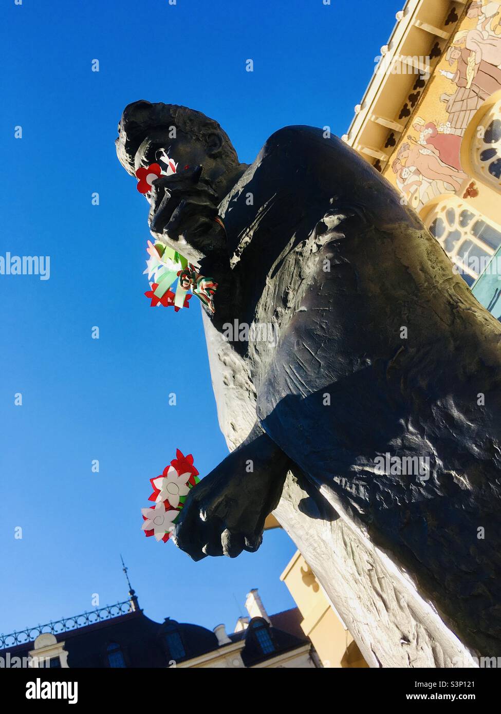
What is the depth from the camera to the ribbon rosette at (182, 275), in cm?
233.4
